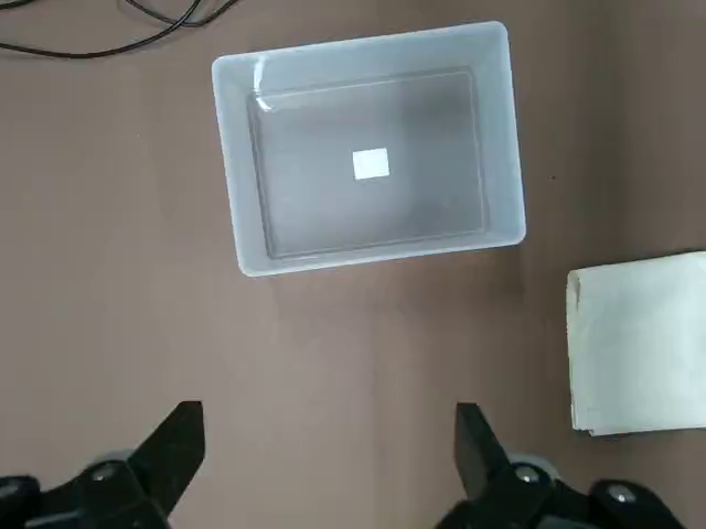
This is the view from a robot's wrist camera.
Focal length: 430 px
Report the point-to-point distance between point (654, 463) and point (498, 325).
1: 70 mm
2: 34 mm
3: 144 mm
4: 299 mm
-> 4: 299 mm
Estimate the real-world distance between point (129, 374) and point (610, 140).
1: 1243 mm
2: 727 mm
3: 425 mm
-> 2: 727 mm
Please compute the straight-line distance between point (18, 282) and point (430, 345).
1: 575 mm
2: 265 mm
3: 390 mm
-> 1: 575 mm
